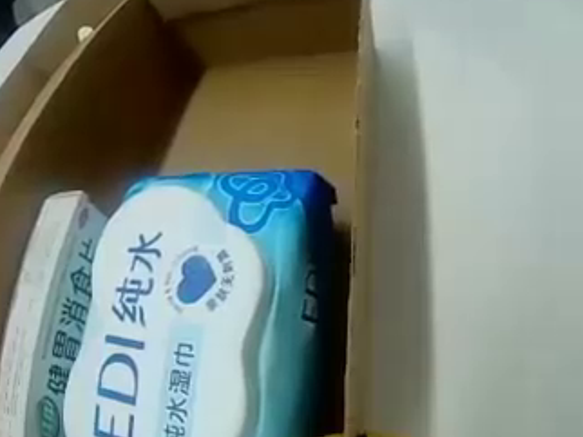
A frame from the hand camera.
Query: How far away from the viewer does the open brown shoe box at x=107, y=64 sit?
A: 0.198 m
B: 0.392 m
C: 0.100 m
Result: A
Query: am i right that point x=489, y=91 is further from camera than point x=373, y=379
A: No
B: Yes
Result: B
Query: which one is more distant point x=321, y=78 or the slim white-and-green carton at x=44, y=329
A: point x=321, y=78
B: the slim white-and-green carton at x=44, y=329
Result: A
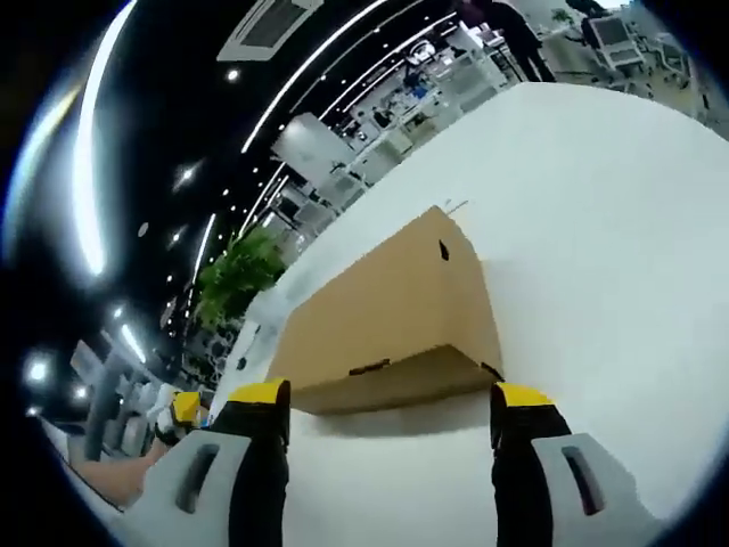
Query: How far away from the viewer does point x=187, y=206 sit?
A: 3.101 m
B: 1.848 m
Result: A
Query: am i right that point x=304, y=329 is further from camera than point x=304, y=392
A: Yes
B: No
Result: A
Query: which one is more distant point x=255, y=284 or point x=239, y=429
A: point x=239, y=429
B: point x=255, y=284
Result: B
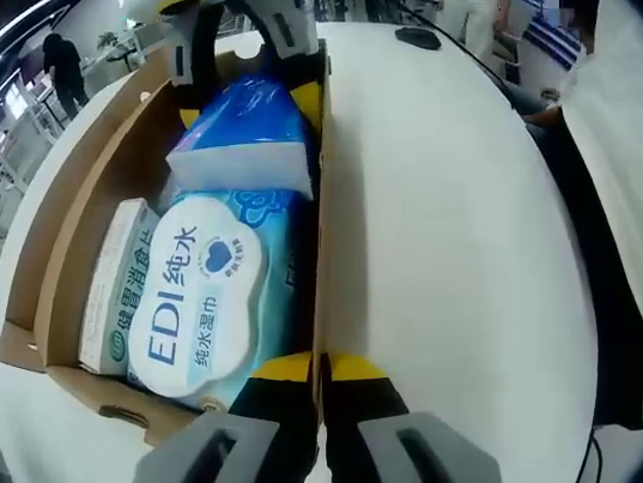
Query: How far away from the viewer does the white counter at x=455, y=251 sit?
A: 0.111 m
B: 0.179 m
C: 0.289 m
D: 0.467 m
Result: B
